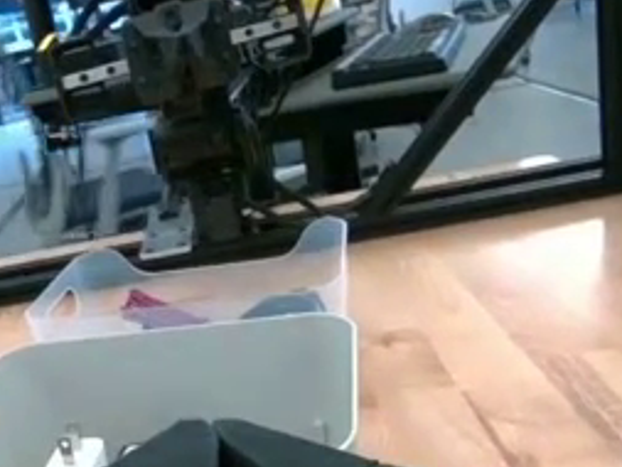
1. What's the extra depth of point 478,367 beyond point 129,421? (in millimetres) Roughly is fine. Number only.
75
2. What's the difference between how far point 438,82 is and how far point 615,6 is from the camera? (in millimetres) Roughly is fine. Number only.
385
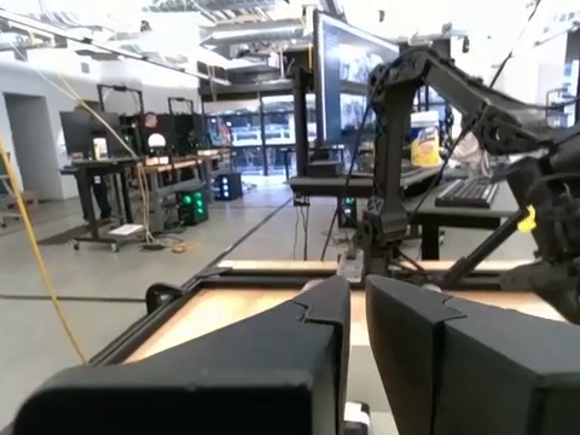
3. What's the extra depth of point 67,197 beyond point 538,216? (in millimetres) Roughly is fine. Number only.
5032
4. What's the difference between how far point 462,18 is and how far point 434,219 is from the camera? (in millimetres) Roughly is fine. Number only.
3177
